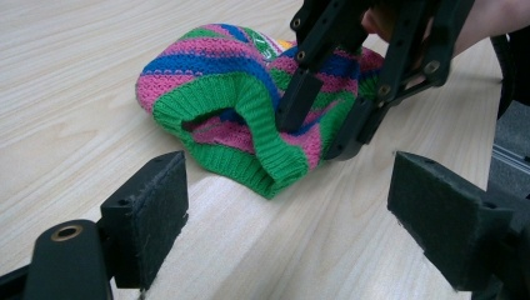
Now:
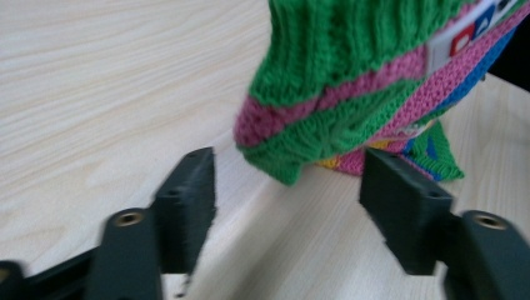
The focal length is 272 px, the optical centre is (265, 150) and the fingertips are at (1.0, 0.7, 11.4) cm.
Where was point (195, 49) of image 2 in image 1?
[184, 17]
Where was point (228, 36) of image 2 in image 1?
[211, 6]
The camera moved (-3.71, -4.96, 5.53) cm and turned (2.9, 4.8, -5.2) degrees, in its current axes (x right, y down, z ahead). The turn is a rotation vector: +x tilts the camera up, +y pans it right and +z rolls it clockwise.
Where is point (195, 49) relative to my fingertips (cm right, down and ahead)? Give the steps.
Match in image 1: (184, 17)
Lens distortion: small
With the camera's turn undone = (184, 17) rotated by (-2.9, -4.8, 5.2) degrees = (173, 23)
Shift in y = 23 − 49 = -26 px
Pixels from centre = 23 − 150 = -127 px
Depth = (focal length × move down − pixels from centre × move ahead) ÷ shift = (272 × (-4.96) − (-127) × 5.53) ÷ (-26) = (-1349.12 − (-702.31)) ÷ (-26) = -646.81 ÷ (-26) = 24.9 cm
Right of the camera = (x − centre x) × depth ÷ focal length = (195 − 265) × 24.9 ÷ 272 = -6.4 cm
Down from the camera = (y − centre y) × depth ÷ focal length = (49 − 150) × 24.9 ÷ 272 = -9.2 cm
Offset = (right, down, depth) − fingertips = (-6.4, -9.2, 24.9) − (1.0, 0.7, 11.4) = (-7.4, -9.9, 13.5) cm
If I closed now, would that point be between the fingertips? no
